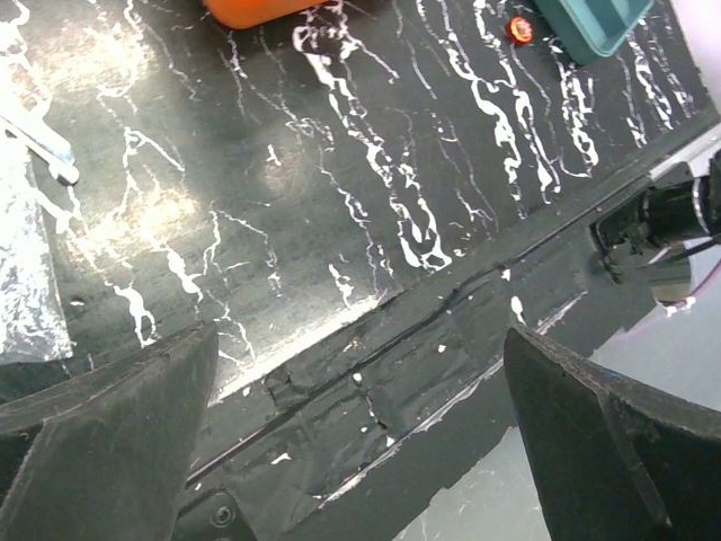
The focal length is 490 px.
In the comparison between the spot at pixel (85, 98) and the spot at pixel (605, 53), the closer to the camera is the spot at pixel (85, 98).
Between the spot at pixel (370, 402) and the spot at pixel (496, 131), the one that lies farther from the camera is the spot at pixel (496, 131).
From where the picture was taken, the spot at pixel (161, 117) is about 12 inches away.
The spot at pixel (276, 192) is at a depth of 14 inches.
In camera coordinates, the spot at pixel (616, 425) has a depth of 3 inches.
